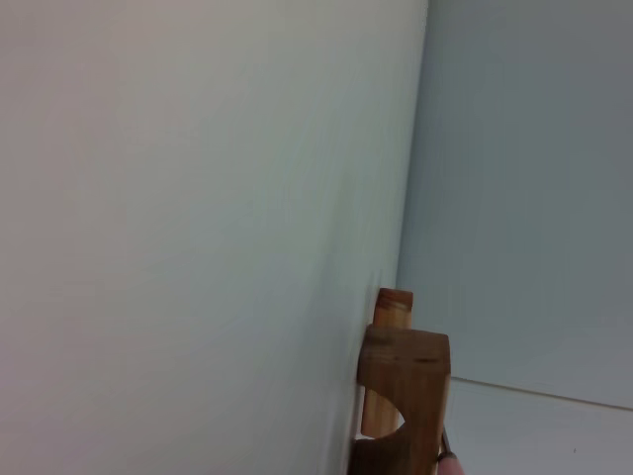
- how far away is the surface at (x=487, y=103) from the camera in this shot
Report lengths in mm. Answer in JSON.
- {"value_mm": 486}
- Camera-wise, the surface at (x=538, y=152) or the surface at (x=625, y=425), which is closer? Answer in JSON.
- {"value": "surface at (x=538, y=152)"}
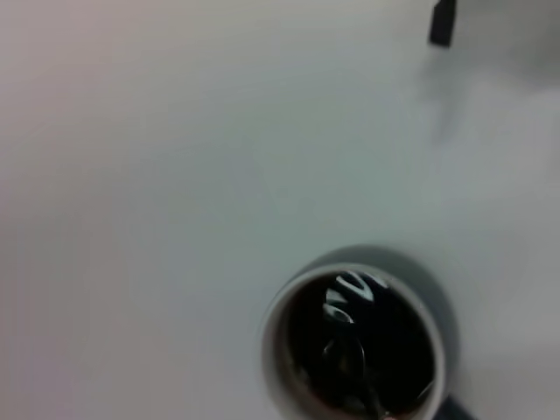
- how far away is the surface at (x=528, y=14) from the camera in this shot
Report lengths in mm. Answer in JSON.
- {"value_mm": 288}
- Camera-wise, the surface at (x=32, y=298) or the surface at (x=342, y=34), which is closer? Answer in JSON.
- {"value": "surface at (x=342, y=34)"}
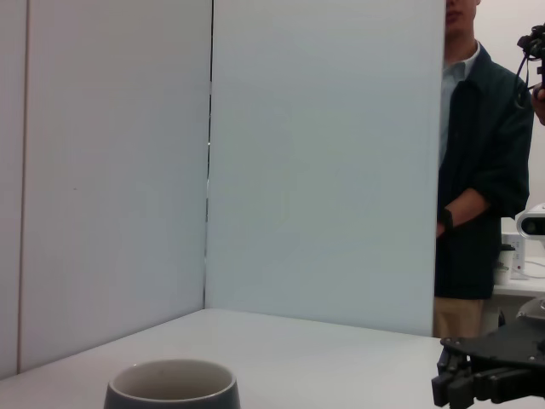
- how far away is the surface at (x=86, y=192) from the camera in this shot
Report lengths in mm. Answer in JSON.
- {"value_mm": 660}
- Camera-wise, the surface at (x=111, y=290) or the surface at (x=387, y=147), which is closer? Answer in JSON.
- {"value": "surface at (x=111, y=290)"}
